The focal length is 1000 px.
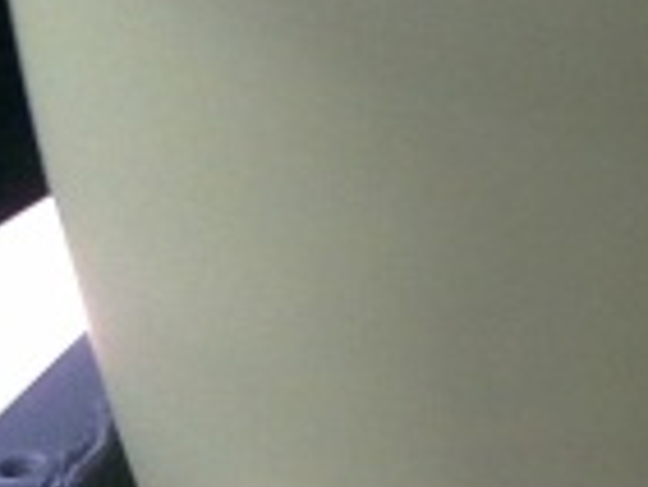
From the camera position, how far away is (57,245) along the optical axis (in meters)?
0.478

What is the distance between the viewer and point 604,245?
0.143 feet

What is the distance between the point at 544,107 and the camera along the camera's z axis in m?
0.041

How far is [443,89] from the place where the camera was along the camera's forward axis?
0.043m

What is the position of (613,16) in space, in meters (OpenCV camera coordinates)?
(0.012, -0.009, 0.039)

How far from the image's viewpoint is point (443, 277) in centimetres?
4.7

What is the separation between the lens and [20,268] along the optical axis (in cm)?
46.8

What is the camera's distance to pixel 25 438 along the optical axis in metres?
0.076

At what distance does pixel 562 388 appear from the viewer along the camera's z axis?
0.156ft

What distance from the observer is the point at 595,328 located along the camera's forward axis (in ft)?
0.150

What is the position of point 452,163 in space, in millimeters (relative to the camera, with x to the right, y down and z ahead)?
(6, -4, 44)

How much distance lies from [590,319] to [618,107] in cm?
1.0

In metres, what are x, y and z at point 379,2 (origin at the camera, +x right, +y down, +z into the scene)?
(0.002, -0.010, 0.042)

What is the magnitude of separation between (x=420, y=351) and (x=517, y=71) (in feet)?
0.050
